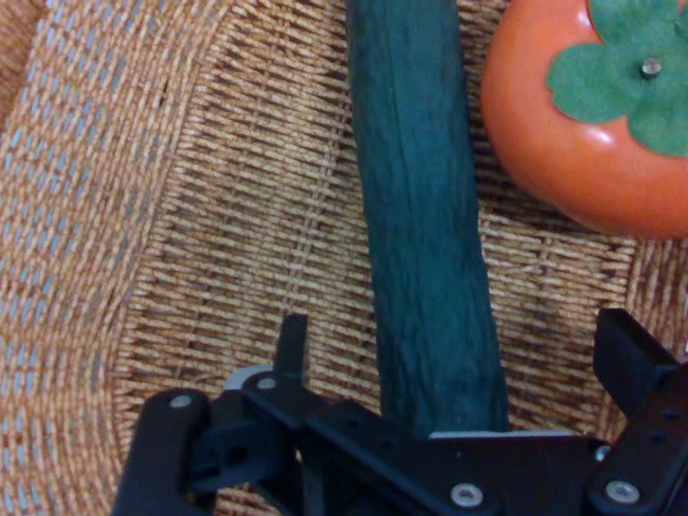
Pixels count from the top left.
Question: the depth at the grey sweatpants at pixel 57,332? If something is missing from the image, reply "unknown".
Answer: unknown

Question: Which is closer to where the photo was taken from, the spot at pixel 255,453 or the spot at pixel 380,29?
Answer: the spot at pixel 255,453

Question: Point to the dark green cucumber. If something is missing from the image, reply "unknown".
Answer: 425,237

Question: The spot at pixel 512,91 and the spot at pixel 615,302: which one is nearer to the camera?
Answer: the spot at pixel 512,91

